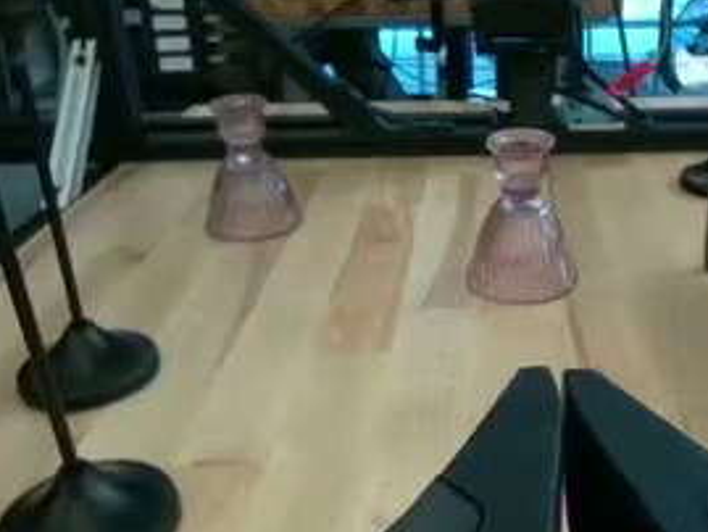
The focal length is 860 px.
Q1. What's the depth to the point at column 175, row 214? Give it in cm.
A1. Around 66.3 cm.

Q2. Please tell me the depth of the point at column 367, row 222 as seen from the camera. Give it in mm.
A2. 622 mm.

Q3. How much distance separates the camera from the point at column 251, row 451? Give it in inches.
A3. It's about 15.4 in away.

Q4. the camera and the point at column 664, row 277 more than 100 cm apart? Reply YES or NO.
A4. NO

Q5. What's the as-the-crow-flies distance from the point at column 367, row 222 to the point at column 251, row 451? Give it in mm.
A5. The distance is about 263 mm.

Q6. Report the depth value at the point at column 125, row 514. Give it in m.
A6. The depth is 0.345 m.

